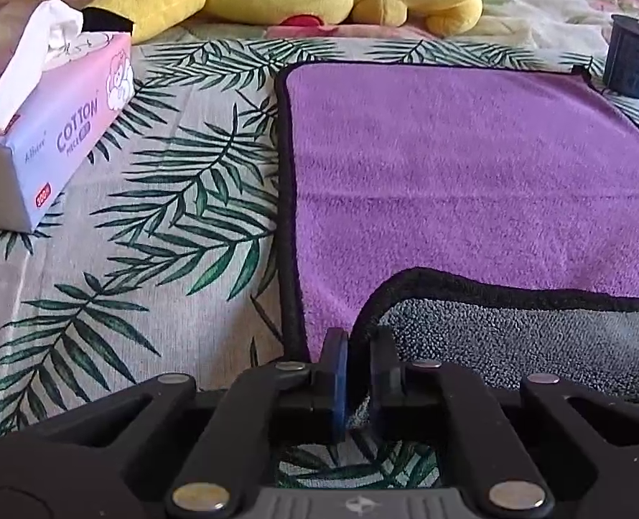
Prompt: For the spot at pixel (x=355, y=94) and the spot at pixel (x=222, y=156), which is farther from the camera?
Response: The spot at pixel (x=355, y=94)

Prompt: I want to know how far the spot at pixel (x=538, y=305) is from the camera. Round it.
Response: 19 centimetres

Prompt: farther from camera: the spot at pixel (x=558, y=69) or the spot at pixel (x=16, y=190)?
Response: The spot at pixel (x=558, y=69)

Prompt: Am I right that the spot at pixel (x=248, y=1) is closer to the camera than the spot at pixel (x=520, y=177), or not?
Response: No

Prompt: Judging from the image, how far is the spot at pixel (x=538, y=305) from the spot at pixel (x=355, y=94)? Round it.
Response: 23 centimetres

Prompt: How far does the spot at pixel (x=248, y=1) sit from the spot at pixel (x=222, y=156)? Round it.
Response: 26 centimetres

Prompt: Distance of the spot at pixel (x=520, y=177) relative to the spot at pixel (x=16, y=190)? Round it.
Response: 27 centimetres

